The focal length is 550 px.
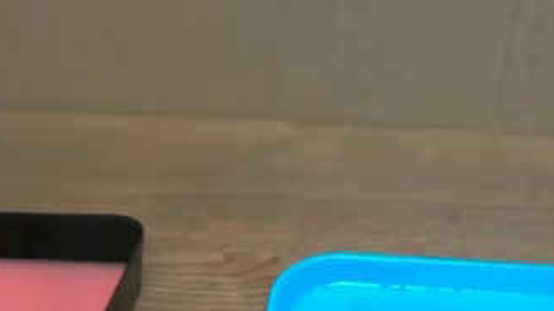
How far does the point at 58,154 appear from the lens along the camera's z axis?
1.791ft

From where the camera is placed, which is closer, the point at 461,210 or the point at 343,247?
the point at 343,247

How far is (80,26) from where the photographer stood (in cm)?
61.0

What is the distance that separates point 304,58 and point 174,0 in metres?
0.145

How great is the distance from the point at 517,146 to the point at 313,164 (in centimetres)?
22.2

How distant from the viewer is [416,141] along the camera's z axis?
569 mm

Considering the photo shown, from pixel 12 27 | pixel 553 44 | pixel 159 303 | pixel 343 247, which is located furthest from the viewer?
pixel 12 27

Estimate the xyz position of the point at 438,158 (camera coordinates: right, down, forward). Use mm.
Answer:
(161, 3, 537)

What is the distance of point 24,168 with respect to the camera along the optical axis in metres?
0.521

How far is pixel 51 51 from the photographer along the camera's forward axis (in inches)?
24.58

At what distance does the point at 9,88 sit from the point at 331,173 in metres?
0.390

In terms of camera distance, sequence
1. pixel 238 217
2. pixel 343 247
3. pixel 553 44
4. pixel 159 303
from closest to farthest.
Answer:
pixel 159 303 < pixel 343 247 < pixel 238 217 < pixel 553 44

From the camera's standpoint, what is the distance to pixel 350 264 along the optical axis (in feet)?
1.201

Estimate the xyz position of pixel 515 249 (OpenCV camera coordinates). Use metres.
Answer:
(0.182, 0.071, 0.400)

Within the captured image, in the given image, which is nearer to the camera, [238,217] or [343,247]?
[343,247]

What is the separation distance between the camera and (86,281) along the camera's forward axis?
1.198 ft

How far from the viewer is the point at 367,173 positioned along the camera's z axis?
508 mm

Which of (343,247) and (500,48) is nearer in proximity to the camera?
(343,247)

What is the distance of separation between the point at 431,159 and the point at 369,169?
6.8cm

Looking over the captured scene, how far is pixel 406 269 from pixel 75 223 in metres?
0.224

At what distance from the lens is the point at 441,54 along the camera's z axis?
0.575 m

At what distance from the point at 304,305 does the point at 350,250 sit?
0.071 metres

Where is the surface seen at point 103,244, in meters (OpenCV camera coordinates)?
(-0.116, 0.060, 0.376)
